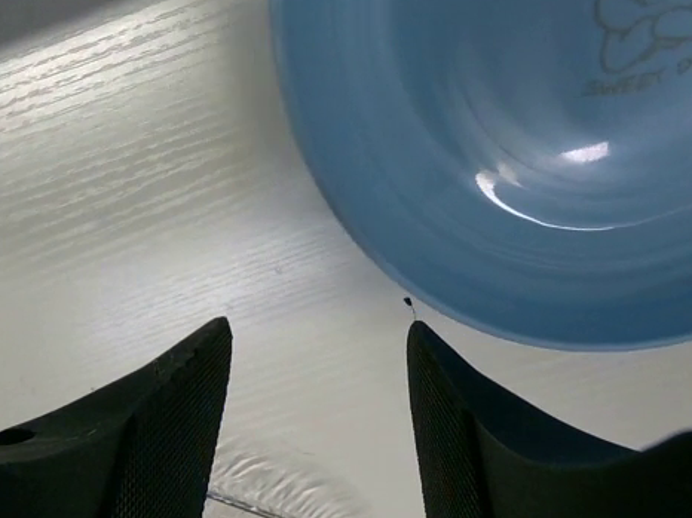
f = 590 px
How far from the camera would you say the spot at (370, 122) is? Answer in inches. 6.4 in
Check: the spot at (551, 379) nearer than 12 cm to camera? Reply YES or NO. NO
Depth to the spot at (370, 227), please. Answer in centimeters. 16.4 cm
